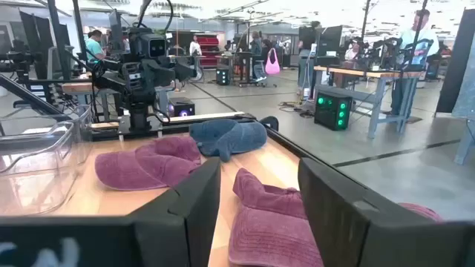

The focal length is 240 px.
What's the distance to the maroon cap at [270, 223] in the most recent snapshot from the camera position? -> About 0.30 meters
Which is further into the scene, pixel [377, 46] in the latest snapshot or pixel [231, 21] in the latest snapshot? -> Pixel [231, 21] in the latest snapshot
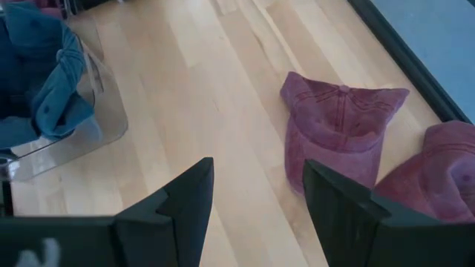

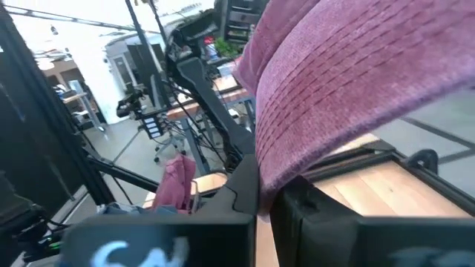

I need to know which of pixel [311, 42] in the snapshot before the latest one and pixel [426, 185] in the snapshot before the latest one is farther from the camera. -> Pixel [311, 42] in the snapshot before the latest one
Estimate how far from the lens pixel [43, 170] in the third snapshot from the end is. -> About 0.37 meters
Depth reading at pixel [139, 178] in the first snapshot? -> About 0.45 meters
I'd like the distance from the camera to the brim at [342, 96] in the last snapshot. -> About 0.07 meters
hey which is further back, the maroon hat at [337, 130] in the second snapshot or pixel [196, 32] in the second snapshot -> Pixel [196, 32] in the second snapshot
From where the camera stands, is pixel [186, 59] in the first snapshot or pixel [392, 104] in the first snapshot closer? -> Pixel [186, 59] in the first snapshot
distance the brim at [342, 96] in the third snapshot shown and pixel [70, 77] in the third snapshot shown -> About 5.52 meters
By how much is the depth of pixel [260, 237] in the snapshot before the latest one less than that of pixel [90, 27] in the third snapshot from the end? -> 3.85 meters
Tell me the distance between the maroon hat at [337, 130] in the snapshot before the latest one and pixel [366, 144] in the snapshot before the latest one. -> About 0.04 meters
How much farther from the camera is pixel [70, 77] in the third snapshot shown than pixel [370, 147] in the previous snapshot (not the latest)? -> 4.14 meters
